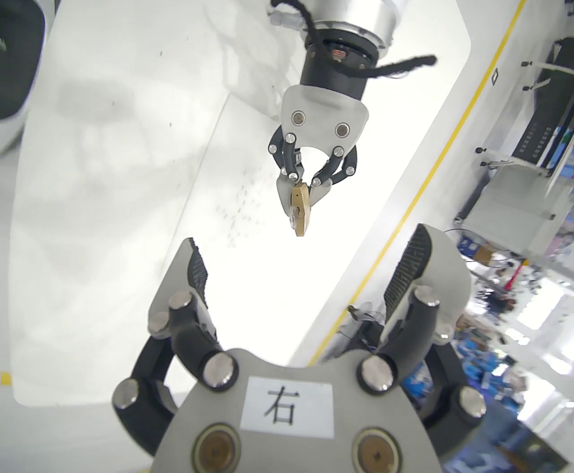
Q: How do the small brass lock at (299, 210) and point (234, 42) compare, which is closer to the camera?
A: small brass lock at (299, 210)
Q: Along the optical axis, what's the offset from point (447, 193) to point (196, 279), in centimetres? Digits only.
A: -224
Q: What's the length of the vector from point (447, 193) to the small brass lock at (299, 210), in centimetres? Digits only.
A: 276
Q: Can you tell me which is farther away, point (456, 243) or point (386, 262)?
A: point (456, 243)
